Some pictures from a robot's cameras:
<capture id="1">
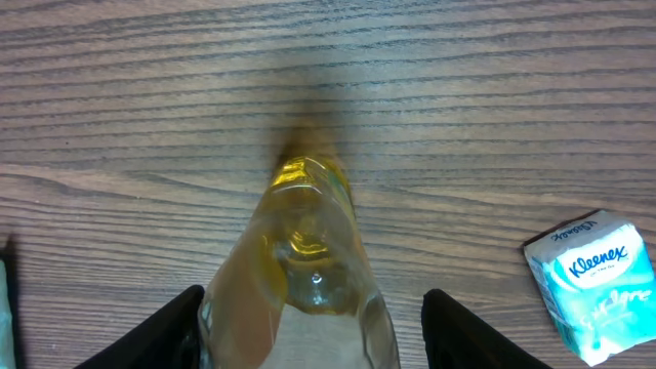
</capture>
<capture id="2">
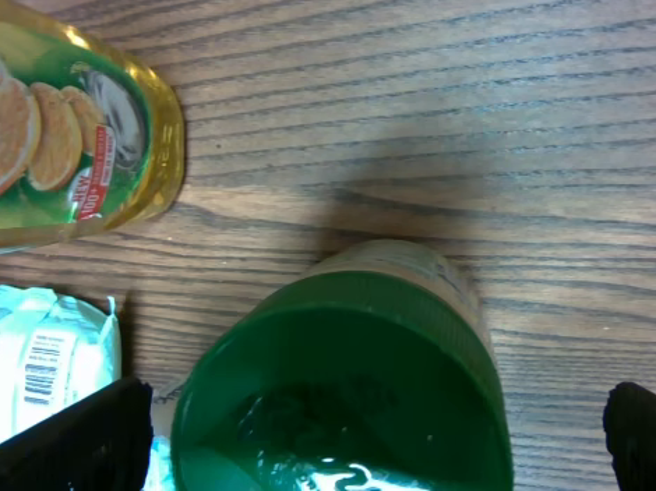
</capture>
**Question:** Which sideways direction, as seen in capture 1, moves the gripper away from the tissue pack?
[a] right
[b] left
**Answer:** b

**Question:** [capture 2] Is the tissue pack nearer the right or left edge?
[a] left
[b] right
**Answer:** a

